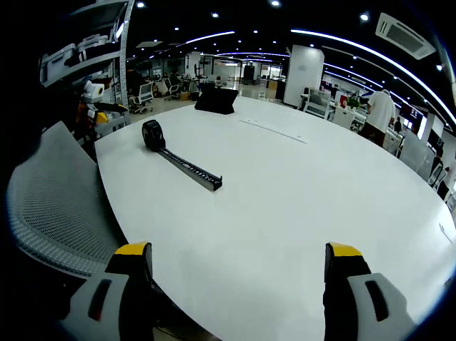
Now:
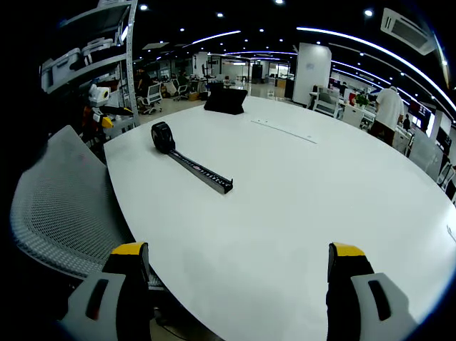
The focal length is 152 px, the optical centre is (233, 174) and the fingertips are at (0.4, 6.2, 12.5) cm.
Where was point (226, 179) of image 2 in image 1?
[216, 176]
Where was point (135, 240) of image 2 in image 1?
[126, 238]
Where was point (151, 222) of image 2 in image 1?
[142, 219]
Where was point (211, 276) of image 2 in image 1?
[205, 274]
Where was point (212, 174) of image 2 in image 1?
[202, 171]
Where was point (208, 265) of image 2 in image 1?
[200, 263]
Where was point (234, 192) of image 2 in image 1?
[224, 190]
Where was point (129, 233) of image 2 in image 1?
[120, 231]
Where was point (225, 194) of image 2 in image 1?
[214, 191]
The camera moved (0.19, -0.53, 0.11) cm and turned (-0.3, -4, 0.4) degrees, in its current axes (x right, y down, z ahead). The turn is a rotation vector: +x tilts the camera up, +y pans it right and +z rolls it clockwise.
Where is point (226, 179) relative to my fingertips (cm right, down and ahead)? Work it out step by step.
In image 1: (216, 176)
Lens distortion: small
Without the rotation = (216, 176) rotated by (0.3, 4, -0.4) degrees = (227, 175)
Shift in y = 175 − 179 = -4 px, too small to triangulate
Depth by eye ≈ 30.5 cm
Right of the camera = (x − centre x) × depth ÷ focal length = (226 − 233) × 30.5 ÷ 152 = -1.4 cm
Down from the camera = (y − centre y) × depth ÷ focal length = (179 − 174) × 30.5 ÷ 152 = 1.0 cm
From the fingertips = (right, down, depth) − fingertips = (-1.4, 1.0, 30.5) − (0.4, 6.2, 12.5) = (-1.8, -5.2, 18.0) cm
If I closed now, would that point be between the fingertips? no
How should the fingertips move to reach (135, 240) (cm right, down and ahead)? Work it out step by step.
In image 1: (126, 238)
Lens distortion: too large to triangulate
Depth by eye ≈ 20.3 cm
Right of the camera ≈ -17.0 cm
Down from the camera ≈ 11.3 cm
From the fingertips = (right, down, depth) − fingertips = (-17.0, 11.3, 20.3) − (0.4, 6.2, 12.5) = (-17.4, 5.1, 7.8) cm
If I closed now, would that point be between the fingertips? no
